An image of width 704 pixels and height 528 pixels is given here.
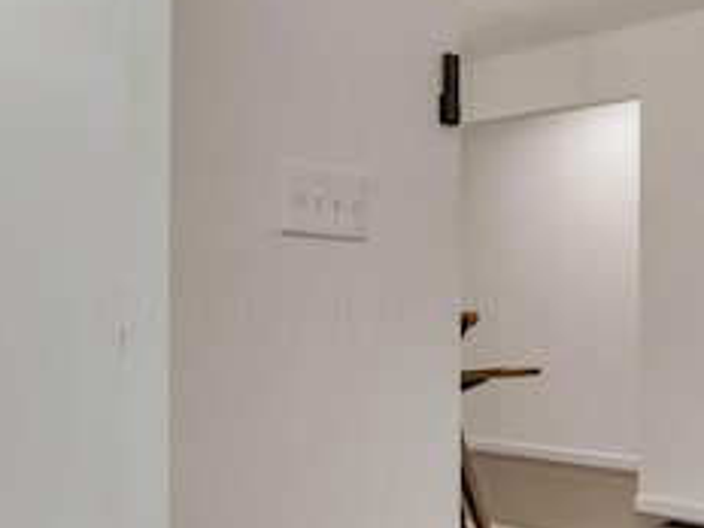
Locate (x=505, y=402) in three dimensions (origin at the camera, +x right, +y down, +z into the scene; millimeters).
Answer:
(1055, 982, 6411)

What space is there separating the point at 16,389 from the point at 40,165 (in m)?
0.48

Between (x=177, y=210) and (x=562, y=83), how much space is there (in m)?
4.07

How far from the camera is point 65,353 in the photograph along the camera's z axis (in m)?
1.74

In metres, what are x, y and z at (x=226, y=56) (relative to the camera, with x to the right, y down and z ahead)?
(-0.22, -0.35, 1.53)

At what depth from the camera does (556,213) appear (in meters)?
6.29

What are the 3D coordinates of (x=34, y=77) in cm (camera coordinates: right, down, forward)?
(-67, -39, 186)

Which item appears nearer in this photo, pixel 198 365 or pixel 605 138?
pixel 198 365

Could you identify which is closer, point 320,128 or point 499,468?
point 320,128

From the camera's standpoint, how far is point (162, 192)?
1.44 metres

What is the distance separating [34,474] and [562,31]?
400cm

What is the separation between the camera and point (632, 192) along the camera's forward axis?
5973mm

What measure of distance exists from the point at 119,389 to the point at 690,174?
370cm

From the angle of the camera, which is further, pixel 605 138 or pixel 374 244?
pixel 605 138

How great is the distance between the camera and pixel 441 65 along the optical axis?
1.94 m

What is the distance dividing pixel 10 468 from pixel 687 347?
3570 millimetres

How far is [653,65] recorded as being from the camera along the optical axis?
4.76m

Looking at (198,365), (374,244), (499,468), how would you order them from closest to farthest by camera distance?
(198,365)
(374,244)
(499,468)

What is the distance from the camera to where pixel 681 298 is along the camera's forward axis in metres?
4.59

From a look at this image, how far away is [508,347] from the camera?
255 inches

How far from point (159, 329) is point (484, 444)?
5.35 metres

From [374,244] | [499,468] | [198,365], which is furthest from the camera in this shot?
[499,468]

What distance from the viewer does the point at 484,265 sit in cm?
665
